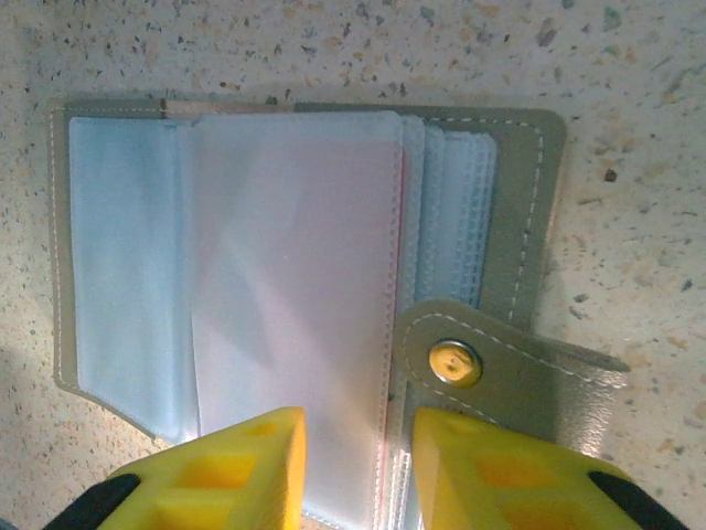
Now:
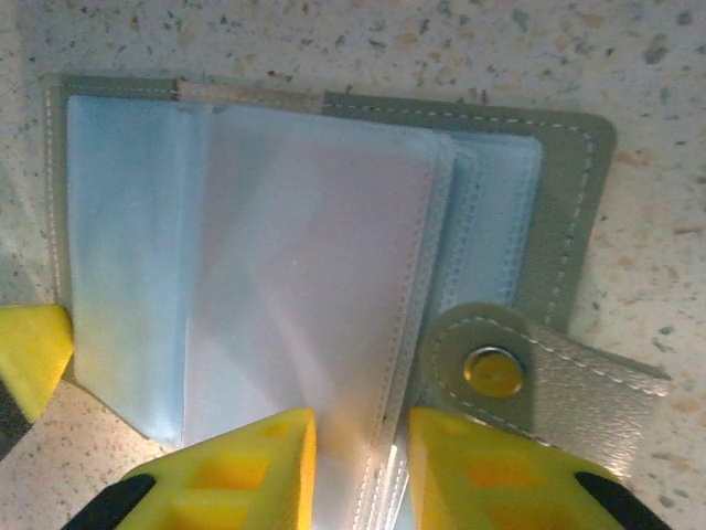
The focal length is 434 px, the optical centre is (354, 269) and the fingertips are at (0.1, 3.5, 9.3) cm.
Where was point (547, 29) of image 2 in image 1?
[451, 22]
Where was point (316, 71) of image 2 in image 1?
[259, 79]
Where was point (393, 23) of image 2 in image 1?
[320, 29]
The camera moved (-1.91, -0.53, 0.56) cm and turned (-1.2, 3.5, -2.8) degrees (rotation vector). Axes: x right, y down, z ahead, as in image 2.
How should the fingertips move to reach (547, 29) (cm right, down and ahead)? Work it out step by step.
Same point in image 1: (451, 22)
Lens distortion: small
Without the rotation = (451, 22) rotated by (1.2, -3.5, 2.8) degrees = (437, 17)
Shift in x = 437 - 547 = -110 px
Pixels from centre = 437 - 354 = 83 px
Depth = (focal length * move right - pixels from centre * move ahead) / shift = (434 * (-1.91) - 83 * 0.56) / (-110) = (-828.94 - 46.48) / (-110) = -875.42 / (-110) = 8.0 cm
Right of the camera = (x - centre x) * depth / focal length = (547 - 354) * 8.0 / 434 = 3.6 cm
Down from the camera = (y - centre y) * depth / focal length = (29 - 269) * 8.0 / 434 = -4.4 cm
From the fingertips = (right, down, depth) - fingertips = (3.6, -4.4, 8.0) - (0.1, 3.5, 9.3) = (3.5, -7.9, -1.3) cm
Between the fingers? no
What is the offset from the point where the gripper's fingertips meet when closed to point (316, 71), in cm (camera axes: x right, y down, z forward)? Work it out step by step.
Same point in image 1: (259, 79)
Lens distortion: small
Without the rotation = (259, 79) rotated by (1.2, -3.5, 2.8) degrees = (240, 60)
Shift in x = 240 - 316 = -76 px
Pixels from centre = 240 - 354 = -114 px
Depth = (focal length * move right - pixels from centre * move ahead) / shift = (434 * (-1.91) - (-114) * 0.56) / (-76) = (-828.94 - (-63.84)) / (-76) = -765.1 / (-76) = 10.1 cm
Right of the camera = (x - centre x) * depth / focal length = (316 - 354) * 10.1 / 434 = -0.9 cm
Down from the camera = (y - centre y) * depth / focal length = (71 - 269) * 10.1 / 434 = -4.6 cm
From the fingertips = (right, down, depth) - fingertips = (-0.9, -4.6, 10.1) - (0.1, 3.5, 9.3) = (-1.0, -8.1, 0.8) cm
Between the fingers? no
